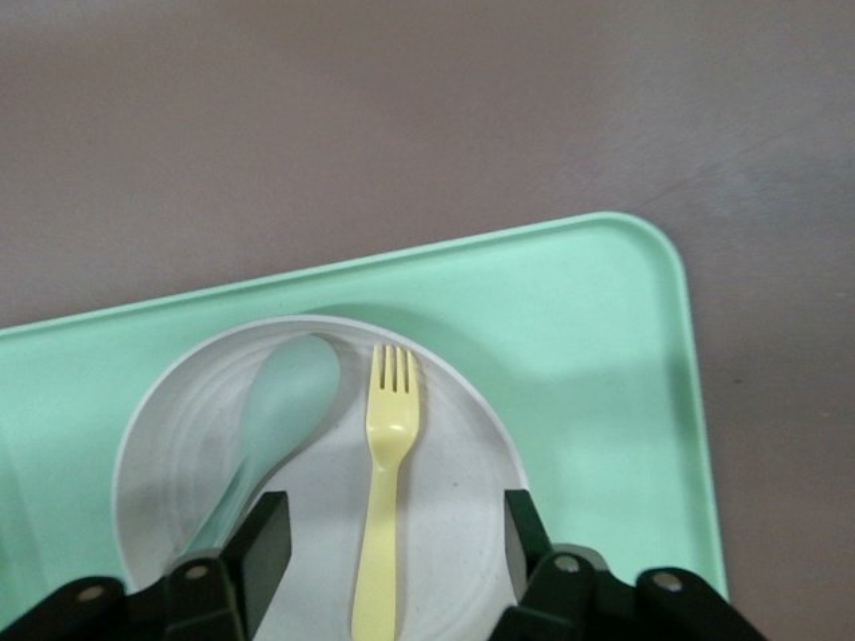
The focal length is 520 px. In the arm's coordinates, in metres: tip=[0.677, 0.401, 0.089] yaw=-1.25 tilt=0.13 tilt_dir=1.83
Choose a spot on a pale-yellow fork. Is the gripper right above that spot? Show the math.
Pale-yellow fork: at (389, 468)
Spot straight below the gripper: (429, 426)
Gap right in the picture ≈ -0.018 m
Gap up in the picture ≈ -0.018 m
Picture right, in the arm's axes = (cos(yaw), sin(yaw)) = (cos(-1.25), sin(-1.25)) = (0.315, -0.949)
Picture up, in the arm's axes = (-sin(yaw), cos(yaw)) = (0.949, 0.315)
Move = gap right × picture right + gap up × picture up = -0.018 × (0.315, -0.949) + (-0.018) × (0.949, 0.315) = (-0.023, 0.011) m
Goal = tip + move = (0.677, 0.401) + (-0.023, 0.011) = (0.654, 0.412) m
Length of the move = √((-0.023)² + 0.011²) = 0.025 m
Lined up (within 0.02 m)? 0.025 ≥ 0.02, so no
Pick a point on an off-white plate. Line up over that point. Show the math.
Off-white plate: at (461, 514)
Spot straight below the gripper: (429, 426)
Gap right in the picture ≈ 0.016 m
Gap up in the picture ≈ -0.045 m
Picture right, in the arm's axes = (cos(yaw), sin(yaw)) = (cos(-1.25), sin(-1.25)) = (0.315, -0.949)
Picture up, in the arm's axes = (-sin(yaw), cos(yaw)) = (0.949, 0.315)
Move = gap right × picture right + gap up × picture up = 0.016 × (0.315, -0.949) + (-0.045) × (0.949, 0.315) = (-0.038, -0.029) m
Goal = tip + move = (0.677, 0.401) + (-0.038, -0.029) = (0.639, 0.372) m
Length of the move = √((-0.038)² + (-0.029)²) = 0.048 m
Lined up to begin with (within 0.02 m)? 0.048 ≥ 0.02, so no
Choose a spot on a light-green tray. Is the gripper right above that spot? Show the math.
Light-green tray: at (588, 347)
Spot straight below the gripper: (429, 426)
Gap right in the picture ≈ 0.075 m
Gap up in the picture ≈ 0.037 m
Picture right, in the arm's axes = (cos(yaw), sin(yaw)) = (cos(-1.25), sin(-1.25)) = (0.315, -0.949)
Picture up, in the arm's axes = (-sin(yaw), cos(yaw)) = (0.949, 0.315)
Move = gap right × picture right + gap up × picture up = 0.075 × (0.315, -0.949) + 0.037 × (0.949, 0.315) = (0.059, -0.060) m
Goal = tip + move = (0.677, 0.401) + (0.059, -0.060) = (0.736, 0.341) m
Length of the move = √(0.059² + (-0.060)²) = 0.084 m
Lined up (within 0.02 m)? 0.084 ≥ 0.02, so no
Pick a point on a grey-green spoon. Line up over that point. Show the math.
Grey-green spoon: at (274, 414)
Spot straight below the gripper: (429, 426)
Gap right in the picture ≈ -0.065 m
Gap up in the picture ≈ 0.012 m
Picture right, in the arm's axes = (cos(yaw), sin(yaw)) = (cos(-1.25), sin(-1.25)) = (0.315, -0.949)
Picture up, in the arm's axes = (-sin(yaw), cos(yaw)) = (0.949, 0.315)
Move = gap right × picture right + gap up × picture up = -0.065 × (0.315, -0.949) + 0.012 × (0.949, 0.315) = (-0.009, 0.065) m
Goal = tip + move = (0.677, 0.401) + (-0.009, 0.065) = (0.668, 0.466) m
Length of the move = √((-0.009)² + 0.065²) = 0.066 m
Lined up to begin with (within 0.02 m)? 0.066 ≥ 0.02, so no
